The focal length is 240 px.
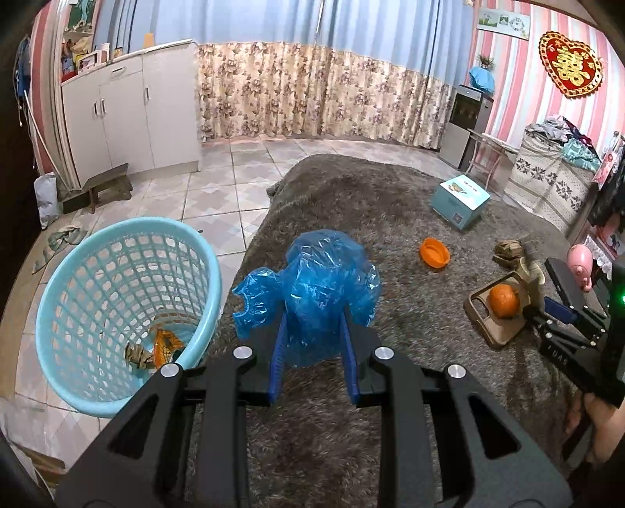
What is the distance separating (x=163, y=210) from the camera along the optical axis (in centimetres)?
112.7

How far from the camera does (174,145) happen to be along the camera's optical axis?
1299 mm

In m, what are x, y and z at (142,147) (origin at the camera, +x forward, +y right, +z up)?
(1.193, -1.107, 0.666)

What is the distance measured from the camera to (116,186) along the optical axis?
115.2 centimetres

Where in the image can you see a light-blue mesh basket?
(74,289)

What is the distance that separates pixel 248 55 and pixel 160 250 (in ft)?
6.667

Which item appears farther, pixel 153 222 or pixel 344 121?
pixel 344 121

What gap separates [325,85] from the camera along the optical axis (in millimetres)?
1873

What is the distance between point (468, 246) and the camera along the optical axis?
30.7 centimetres

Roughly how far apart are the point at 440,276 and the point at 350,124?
2413 mm

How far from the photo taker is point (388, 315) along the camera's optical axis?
20.9 cm

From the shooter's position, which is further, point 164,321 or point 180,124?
point 180,124

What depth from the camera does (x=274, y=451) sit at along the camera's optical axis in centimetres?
11.6

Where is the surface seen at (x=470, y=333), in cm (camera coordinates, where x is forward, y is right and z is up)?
(20.1, 16.5, -8.7)

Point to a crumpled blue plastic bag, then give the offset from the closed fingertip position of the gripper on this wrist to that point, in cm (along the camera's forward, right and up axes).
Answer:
(317, 280), offset (-1.5, 0.3, 2.0)

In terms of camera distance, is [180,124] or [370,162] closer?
[370,162]

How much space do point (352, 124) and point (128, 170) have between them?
210.7cm

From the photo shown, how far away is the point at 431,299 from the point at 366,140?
258.8cm

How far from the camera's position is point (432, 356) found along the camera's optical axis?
181 millimetres
